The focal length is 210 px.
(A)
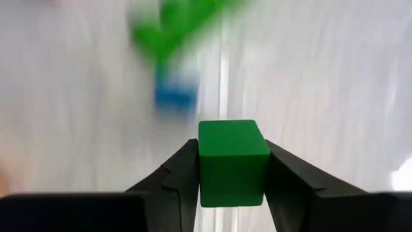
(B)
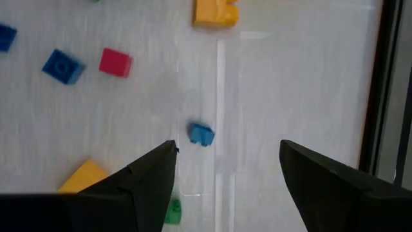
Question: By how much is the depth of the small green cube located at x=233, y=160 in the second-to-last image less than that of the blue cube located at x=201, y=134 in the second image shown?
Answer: 0.201 metres

